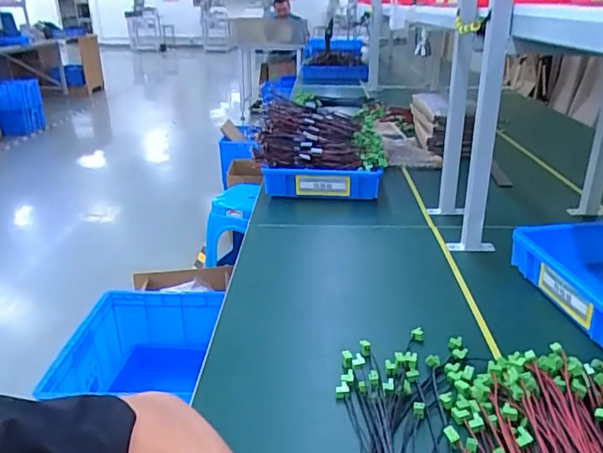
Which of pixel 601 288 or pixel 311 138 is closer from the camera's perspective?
pixel 601 288

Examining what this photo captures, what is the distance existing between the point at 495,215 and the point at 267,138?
0.52m

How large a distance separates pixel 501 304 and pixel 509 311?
0.69 inches

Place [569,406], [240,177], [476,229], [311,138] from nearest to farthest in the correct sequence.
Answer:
[569,406], [476,229], [311,138], [240,177]

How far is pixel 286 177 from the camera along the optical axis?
1174 mm

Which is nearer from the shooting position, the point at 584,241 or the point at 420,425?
the point at 420,425

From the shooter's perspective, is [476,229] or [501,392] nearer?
[501,392]

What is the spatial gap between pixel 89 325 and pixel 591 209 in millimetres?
1197

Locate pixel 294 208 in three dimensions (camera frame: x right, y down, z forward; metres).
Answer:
(-0.017, -0.042, 1.184)

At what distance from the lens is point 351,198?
120.5cm

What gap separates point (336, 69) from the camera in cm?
247.4

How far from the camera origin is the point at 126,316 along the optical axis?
4.221ft

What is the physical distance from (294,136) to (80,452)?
954 mm

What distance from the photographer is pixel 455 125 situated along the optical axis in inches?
48.36

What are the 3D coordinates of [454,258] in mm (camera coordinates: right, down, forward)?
(303, 64, 1008)

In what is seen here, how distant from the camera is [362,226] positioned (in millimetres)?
1047

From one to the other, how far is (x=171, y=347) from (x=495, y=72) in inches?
38.52

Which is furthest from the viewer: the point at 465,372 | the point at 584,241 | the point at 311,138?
the point at 311,138

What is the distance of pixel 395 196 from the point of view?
4.164ft

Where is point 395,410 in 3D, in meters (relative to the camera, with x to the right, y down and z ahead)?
(0.111, 0.216, 0.600)

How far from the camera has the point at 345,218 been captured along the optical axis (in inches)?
42.68

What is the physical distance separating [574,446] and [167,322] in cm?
100.4

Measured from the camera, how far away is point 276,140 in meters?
1.20
